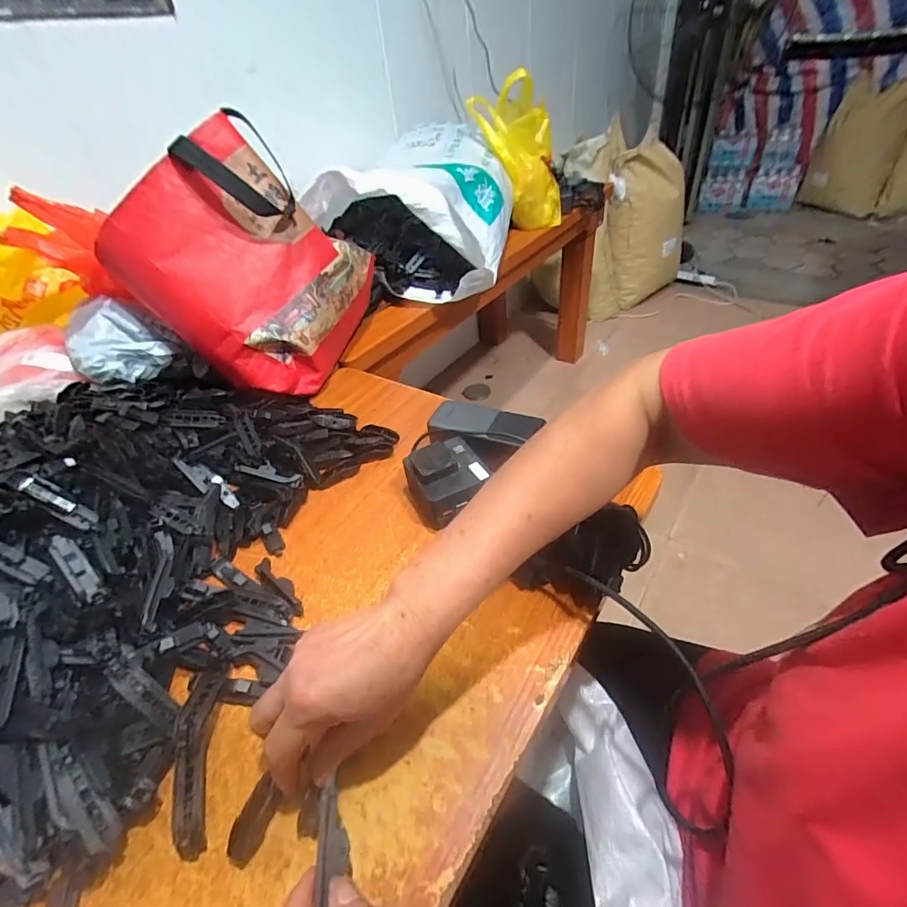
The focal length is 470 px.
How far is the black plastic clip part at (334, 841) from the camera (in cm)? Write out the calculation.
Edge pixels: (334, 775), (327, 906)
Real size ~ 7.5 cm
Size in pixels = sqrt((334 - 327)**2 + (906 - 775)**2) = 131 px
Depth = focal length * real size / size in pixels = 470 * 7.5 / 131 = 26.9 cm
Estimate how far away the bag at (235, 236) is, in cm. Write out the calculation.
Edge pixels: (140, 178), (339, 360)
Real size ~ 37.1 cm
Size in pixels = sqrt((339 - 140)**2 + (360 - 178)**2) = 270 px
Depth = focal length * real size / size in pixels = 470 * 37.1 / 270 = 64.6 cm
